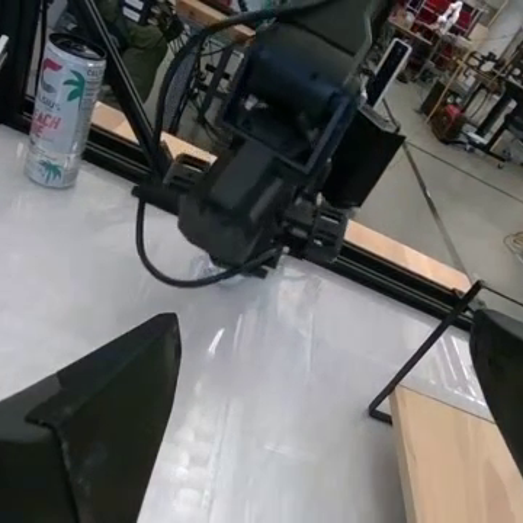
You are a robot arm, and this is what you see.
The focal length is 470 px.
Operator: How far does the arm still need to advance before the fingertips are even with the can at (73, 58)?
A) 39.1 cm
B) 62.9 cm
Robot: A) 39.1 cm
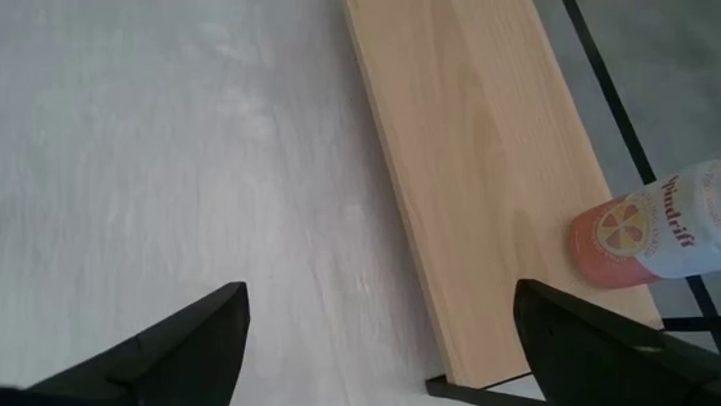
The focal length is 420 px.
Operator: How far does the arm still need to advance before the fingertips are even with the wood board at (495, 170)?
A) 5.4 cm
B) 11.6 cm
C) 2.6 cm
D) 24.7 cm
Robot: D) 24.7 cm
